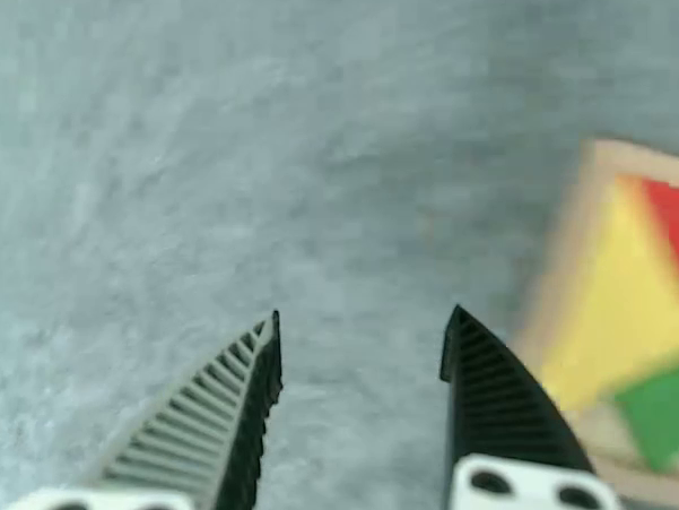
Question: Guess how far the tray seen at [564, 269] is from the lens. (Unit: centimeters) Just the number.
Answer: 16.7

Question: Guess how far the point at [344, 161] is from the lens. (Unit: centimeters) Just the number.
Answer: 16.8

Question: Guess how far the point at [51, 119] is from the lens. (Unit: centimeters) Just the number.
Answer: 17.1

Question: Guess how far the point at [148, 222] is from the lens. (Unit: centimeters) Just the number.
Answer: 17.3

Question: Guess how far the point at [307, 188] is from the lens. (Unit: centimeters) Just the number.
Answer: 17.0

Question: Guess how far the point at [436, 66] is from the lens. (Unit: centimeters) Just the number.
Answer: 16.3

